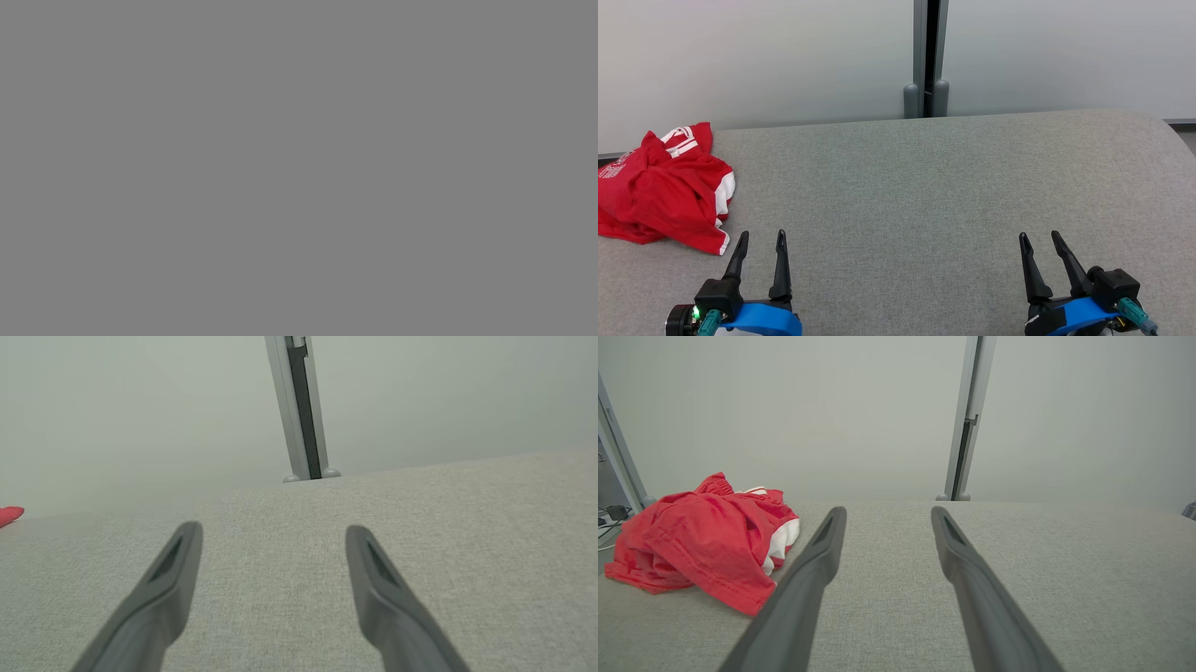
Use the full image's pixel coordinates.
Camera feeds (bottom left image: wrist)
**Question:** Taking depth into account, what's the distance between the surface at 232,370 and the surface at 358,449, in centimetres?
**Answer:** It comes to 28.2 cm.

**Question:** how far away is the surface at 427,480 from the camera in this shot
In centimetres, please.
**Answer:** The surface at 427,480 sits about 39.1 cm away.

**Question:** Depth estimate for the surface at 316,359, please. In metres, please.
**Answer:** It's 0.662 m away.

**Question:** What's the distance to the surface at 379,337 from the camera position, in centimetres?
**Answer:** About 63.5 cm.

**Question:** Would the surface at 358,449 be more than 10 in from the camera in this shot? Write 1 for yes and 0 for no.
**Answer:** 1

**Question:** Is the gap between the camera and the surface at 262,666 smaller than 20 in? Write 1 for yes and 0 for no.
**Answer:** 1

